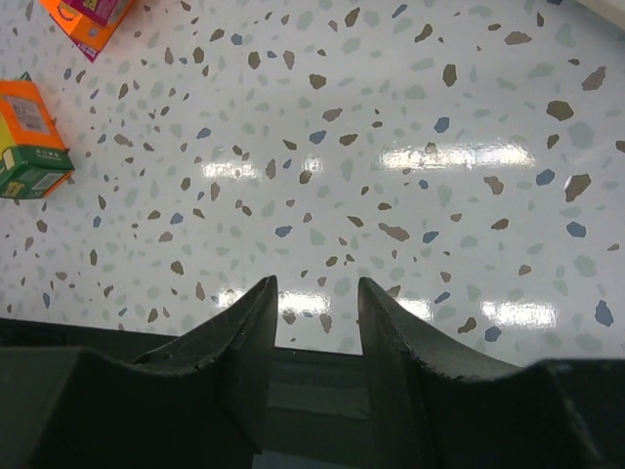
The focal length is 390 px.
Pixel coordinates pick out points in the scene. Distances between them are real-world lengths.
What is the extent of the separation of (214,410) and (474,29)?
38.9cm

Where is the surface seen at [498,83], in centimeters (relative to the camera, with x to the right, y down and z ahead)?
(15.9, -14.0, 33.9)

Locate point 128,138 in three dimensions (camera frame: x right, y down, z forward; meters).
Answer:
(-0.233, -0.124, 0.464)

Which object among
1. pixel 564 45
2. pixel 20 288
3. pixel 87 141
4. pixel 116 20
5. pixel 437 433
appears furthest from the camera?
pixel 20 288

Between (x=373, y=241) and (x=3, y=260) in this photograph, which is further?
(x=3, y=260)

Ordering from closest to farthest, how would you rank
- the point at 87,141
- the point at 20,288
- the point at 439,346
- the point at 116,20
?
the point at 439,346
the point at 116,20
the point at 87,141
the point at 20,288

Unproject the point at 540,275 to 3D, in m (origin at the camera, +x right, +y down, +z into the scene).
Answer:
(0.193, 0.030, 0.333)

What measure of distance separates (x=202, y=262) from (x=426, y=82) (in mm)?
300

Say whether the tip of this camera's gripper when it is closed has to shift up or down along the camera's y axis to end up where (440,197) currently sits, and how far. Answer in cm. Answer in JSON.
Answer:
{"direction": "up", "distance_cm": 5.7}

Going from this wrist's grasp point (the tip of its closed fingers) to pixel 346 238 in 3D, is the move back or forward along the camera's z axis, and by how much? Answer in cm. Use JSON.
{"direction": "forward", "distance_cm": 23.6}

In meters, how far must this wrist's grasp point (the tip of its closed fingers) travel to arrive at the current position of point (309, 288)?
0.25

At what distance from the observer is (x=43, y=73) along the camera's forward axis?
50.3 centimetres

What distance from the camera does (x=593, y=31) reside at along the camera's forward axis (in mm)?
316

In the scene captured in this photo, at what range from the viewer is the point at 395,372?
76mm

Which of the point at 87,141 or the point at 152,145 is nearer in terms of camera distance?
the point at 152,145

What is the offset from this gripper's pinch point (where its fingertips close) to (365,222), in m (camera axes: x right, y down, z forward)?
(0.046, -0.036, 0.229)

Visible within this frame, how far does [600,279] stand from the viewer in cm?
31.9

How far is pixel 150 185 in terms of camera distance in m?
0.46

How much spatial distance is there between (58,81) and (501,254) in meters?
0.57

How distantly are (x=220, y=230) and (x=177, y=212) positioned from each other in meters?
0.06

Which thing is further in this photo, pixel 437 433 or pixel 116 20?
pixel 116 20

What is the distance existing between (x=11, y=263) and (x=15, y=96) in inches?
8.94

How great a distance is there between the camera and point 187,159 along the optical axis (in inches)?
17.28

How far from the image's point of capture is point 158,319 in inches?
18.02

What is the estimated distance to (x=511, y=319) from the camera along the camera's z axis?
1.119ft

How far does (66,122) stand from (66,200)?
10.1cm

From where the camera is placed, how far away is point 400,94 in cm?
36.5
